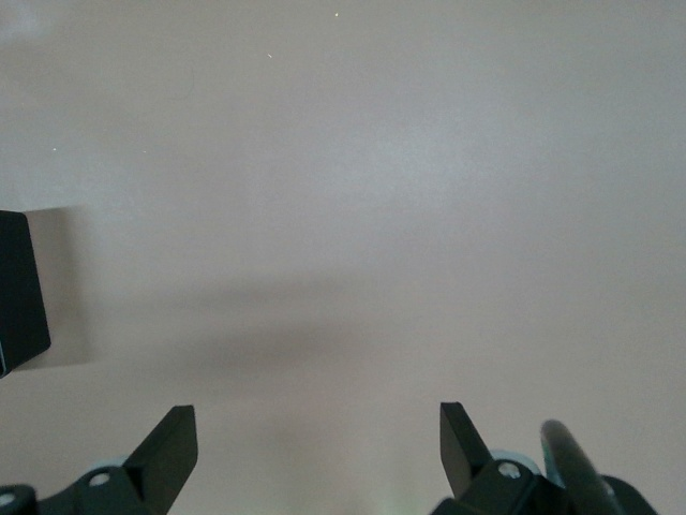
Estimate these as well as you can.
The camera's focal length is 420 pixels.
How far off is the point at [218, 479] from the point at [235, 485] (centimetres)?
3.1 cm
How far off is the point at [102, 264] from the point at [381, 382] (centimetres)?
48.7 cm
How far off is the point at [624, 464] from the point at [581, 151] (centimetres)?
51.6 cm
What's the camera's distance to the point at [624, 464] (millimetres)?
681 mm
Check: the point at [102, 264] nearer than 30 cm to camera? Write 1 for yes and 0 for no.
0
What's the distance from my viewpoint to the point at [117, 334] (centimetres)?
67.3 cm
